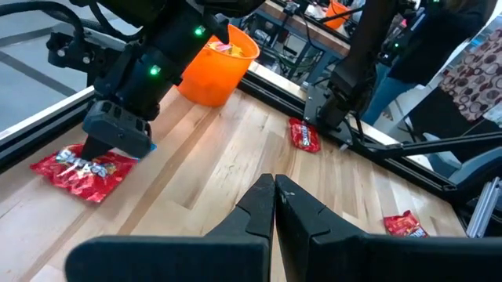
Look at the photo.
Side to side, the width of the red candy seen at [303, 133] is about 0.071 metres.
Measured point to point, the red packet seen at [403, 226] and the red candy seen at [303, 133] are 0.249 metres apart.
